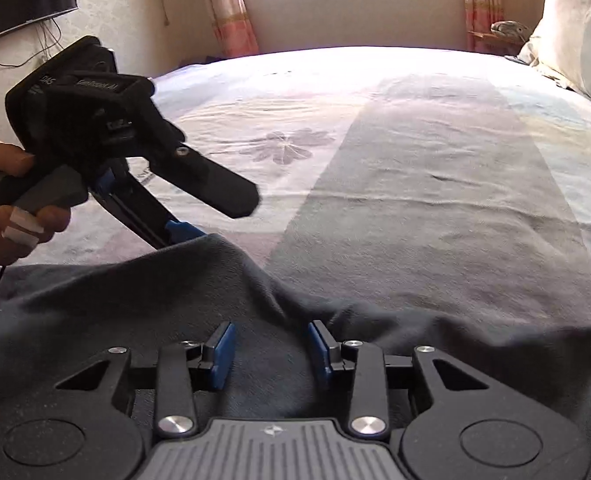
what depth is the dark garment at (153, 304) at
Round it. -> I'd say 16 centimetres.
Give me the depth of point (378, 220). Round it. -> The camera is 24 centimetres from point (378, 220).
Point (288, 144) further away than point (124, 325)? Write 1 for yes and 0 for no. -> 1
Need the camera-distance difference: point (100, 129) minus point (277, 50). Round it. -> My estimate is -216 centimetres.
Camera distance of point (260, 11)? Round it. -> I'd estimate 213 centimetres.
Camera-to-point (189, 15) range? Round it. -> 217 centimetres, roughly.
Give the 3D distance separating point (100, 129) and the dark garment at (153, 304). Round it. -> Around 10 centimetres, point to point.
